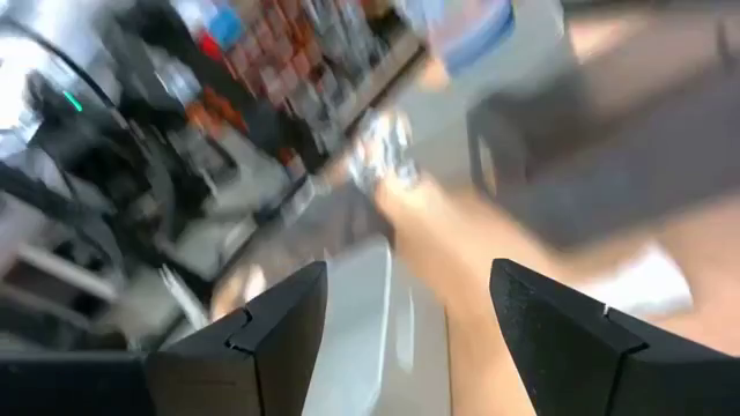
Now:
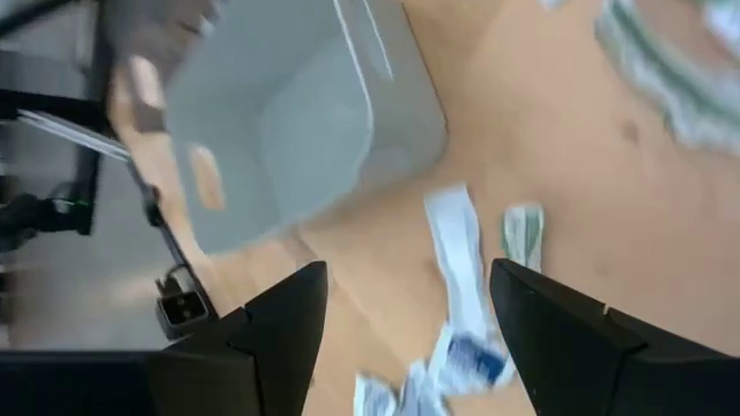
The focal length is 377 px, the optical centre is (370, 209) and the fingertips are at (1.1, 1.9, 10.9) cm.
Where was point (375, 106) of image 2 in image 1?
[383, 388]
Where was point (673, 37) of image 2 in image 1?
out of view
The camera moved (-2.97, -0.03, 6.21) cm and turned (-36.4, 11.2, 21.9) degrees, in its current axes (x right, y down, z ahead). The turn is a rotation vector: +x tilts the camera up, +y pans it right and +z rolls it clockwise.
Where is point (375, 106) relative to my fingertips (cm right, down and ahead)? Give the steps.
Same point in image 1: (383, 388)
Lens distortion: small
Corrected for the turn = (383, 388) rotated by (36.4, -11.2, -21.9) degrees = (326, 138)
Parallax in x = 326 - 375 = -49 px
Pixels from centre = 326 - 370 = -44 px
Depth = (focal length * move right - pixels from centre * move ahead) / parallax = (377 * (-2.97) - (-44) * 6.21) / (-49) = (-1119.69 - (-273.24)) / (-49) = -846.45 / (-49) = 17.3 cm
Right of the camera = (x - centre x) * depth / focal length = (375 - 370) * 17.3 / 377 = 0.2 cm
Down from the camera = (y - centre y) * depth / focal length = (106 - 209) * 17.3 / 377 = -4.7 cm
Offset = (right, down, depth) - fingertips = (0.2, -4.7, 17.3) - (1.1, 1.9, 10.9) = (-0.9, -6.6, 6.4) cm
If I closed now, would that point be between the fingertips? no
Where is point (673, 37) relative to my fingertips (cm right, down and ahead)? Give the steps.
Same point in image 1: out of view, so can't triangulate
Depth: about 14.9 cm
Right of the camera: about 12.1 cm
Down from the camera: about -6.9 cm
Offset = (right, down, depth) - fingertips = (12.1, -6.9, 14.9) - (1.1, 1.9, 10.9) = (11.0, -8.8, 4.0) cm
If I closed now, would that point be between the fingertips? no
